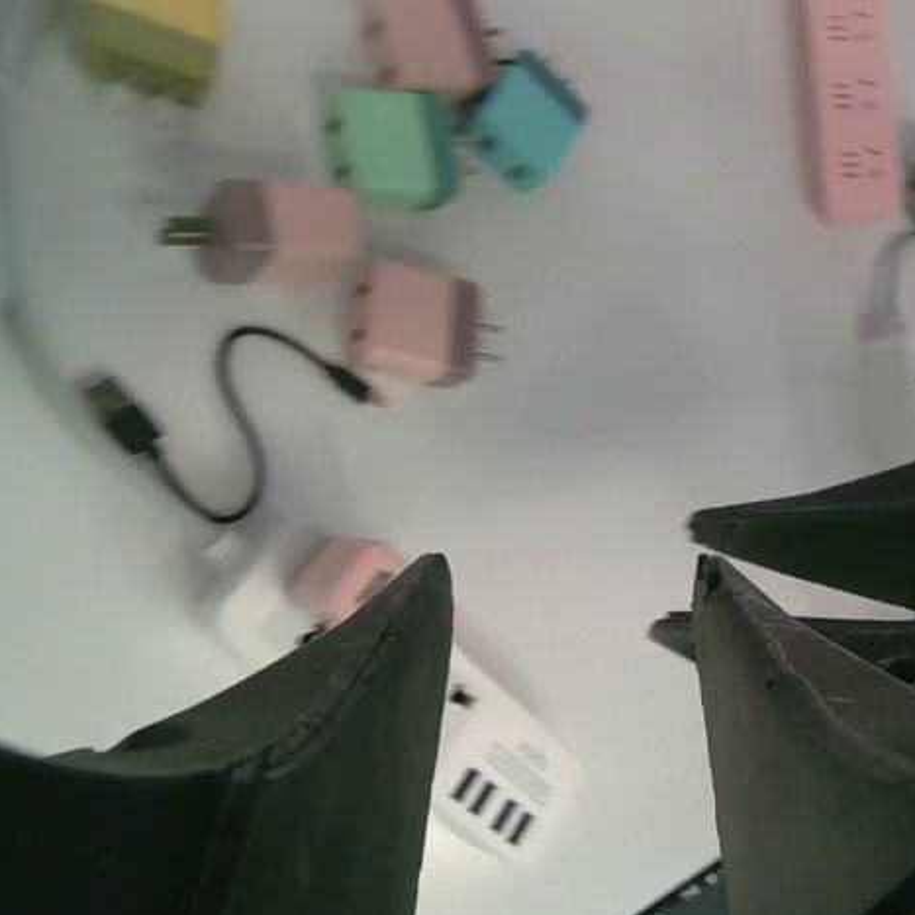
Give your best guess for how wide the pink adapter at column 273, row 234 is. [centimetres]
roughly 3.2 centimetres
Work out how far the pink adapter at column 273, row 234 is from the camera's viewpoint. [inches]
The pink adapter at column 273, row 234 sits about 10.8 inches away.
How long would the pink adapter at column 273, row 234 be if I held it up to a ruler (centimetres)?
Somewhere around 6.6 centimetres.
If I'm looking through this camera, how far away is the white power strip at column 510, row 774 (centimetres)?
I'd say 32.1 centimetres.
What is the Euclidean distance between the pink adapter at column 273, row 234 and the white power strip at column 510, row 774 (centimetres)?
Approximately 21.2 centimetres.
